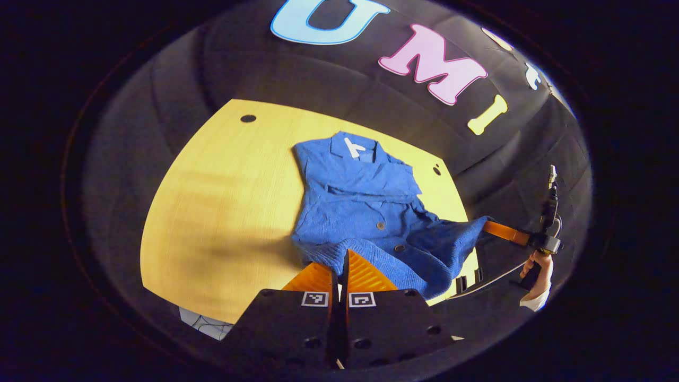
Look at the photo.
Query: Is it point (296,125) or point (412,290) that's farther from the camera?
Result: point (296,125)
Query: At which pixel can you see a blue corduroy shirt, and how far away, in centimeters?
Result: (360,196), 45 cm
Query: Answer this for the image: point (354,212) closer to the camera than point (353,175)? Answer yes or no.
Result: Yes.
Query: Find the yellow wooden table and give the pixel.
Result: (223,212)
